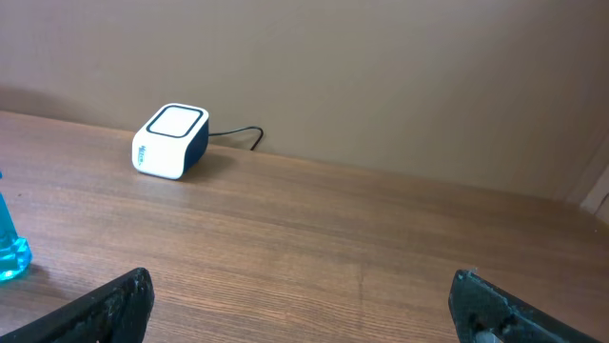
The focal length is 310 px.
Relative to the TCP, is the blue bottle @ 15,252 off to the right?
No.
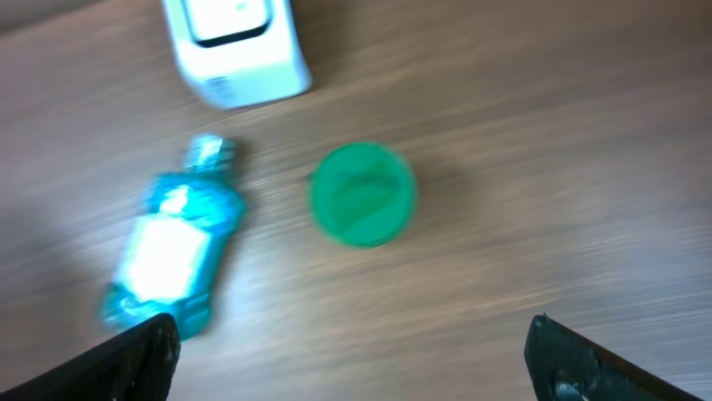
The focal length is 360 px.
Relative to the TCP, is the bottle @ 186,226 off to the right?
No.
